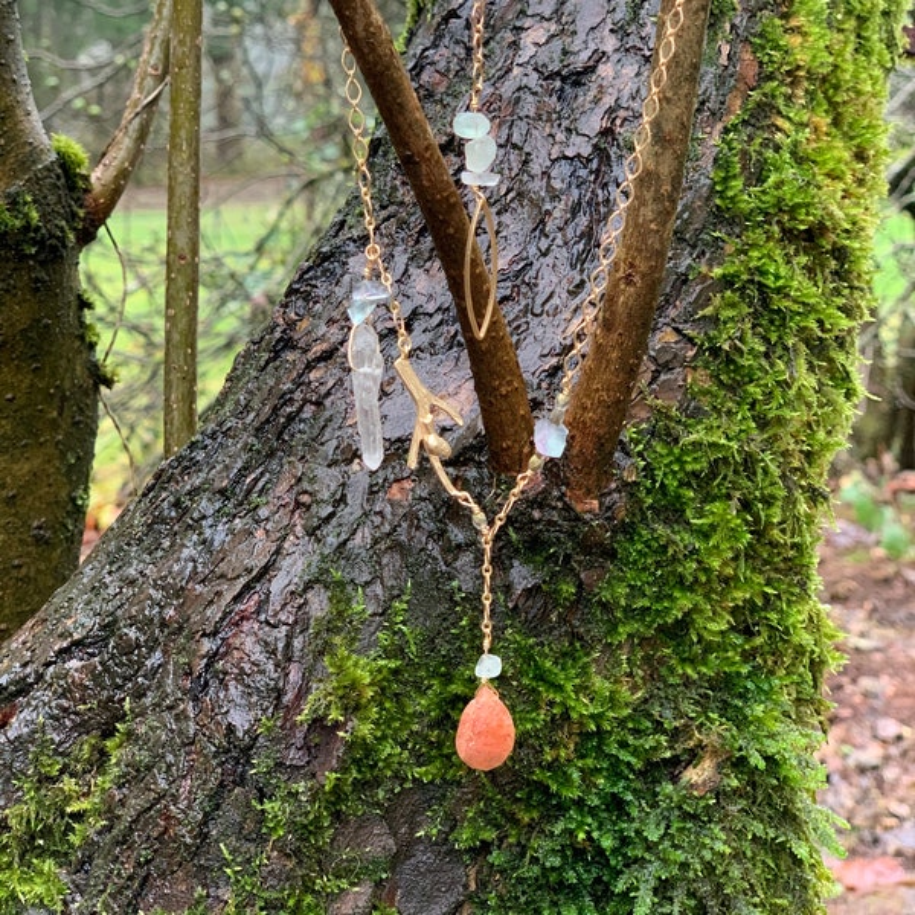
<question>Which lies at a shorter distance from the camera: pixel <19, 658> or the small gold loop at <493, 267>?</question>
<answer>the small gold loop at <493, 267></answer>
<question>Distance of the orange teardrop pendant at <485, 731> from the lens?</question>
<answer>31.5 cm</answer>
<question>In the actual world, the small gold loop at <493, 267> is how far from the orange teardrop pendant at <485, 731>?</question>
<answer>10.4 cm</answer>
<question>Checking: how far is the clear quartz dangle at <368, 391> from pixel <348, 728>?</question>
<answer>8.0 cm</answer>
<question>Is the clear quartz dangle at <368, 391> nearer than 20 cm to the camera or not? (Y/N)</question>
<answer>N</answer>
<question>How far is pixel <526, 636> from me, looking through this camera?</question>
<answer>33.7 cm</answer>
